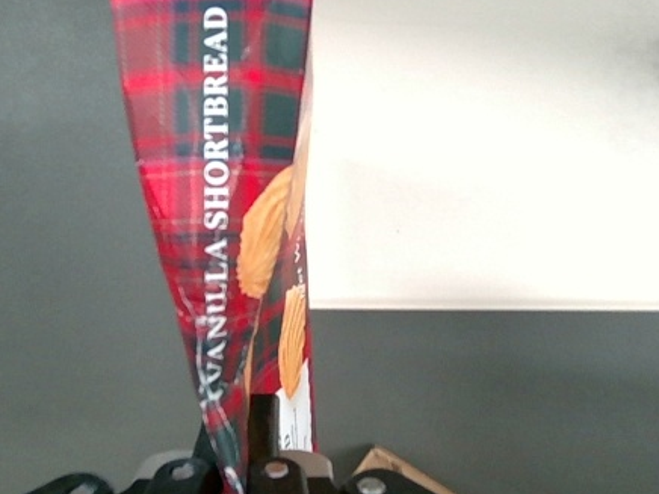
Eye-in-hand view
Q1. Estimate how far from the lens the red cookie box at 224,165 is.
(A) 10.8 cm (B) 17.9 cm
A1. (A) 10.8 cm

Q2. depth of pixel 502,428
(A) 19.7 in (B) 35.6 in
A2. (A) 19.7 in

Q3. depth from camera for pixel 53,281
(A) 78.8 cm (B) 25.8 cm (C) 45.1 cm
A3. (C) 45.1 cm

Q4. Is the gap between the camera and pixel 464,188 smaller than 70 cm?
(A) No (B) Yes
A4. (B) Yes

